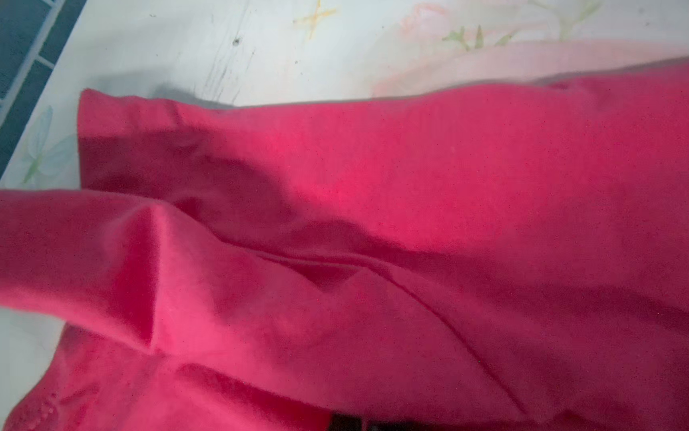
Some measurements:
Question: Depth order question: does point (181, 196) come after point (498, 402) going away from the camera?
A) Yes
B) No
Answer: A

Question: Depth order question: does point (384, 406) come after point (239, 28) going away from the camera?
A) Yes
B) No
Answer: B

Question: Depth order question: does point (325, 278) come after point (513, 252) going away from the camera?
A) No
B) Yes
Answer: B

Question: Depth estimate for point (551, 175), please.
A) 0.18 m
B) 0.06 m
C) 0.12 m
D) 0.09 m
Answer: D

